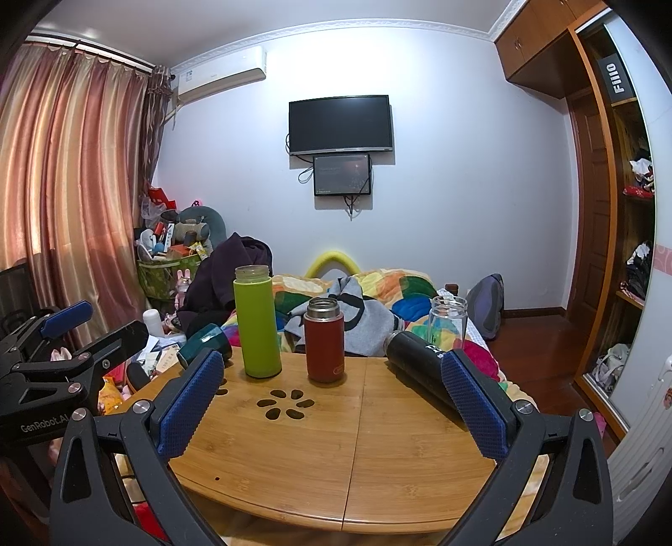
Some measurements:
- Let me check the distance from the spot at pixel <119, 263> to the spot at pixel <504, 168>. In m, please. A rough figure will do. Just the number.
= 3.0
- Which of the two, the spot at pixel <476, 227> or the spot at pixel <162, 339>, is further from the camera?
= spot at pixel <476, 227>
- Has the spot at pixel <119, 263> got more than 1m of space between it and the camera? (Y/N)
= Y
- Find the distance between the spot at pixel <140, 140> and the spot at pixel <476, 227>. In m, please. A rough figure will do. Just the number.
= 2.9
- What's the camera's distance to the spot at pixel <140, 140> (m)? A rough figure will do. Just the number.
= 1.6
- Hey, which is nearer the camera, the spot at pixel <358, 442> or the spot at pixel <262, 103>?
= spot at pixel <358, 442>
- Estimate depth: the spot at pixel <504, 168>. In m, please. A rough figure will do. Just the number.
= 1.5
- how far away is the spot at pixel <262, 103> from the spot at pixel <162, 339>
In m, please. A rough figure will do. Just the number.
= 1.8
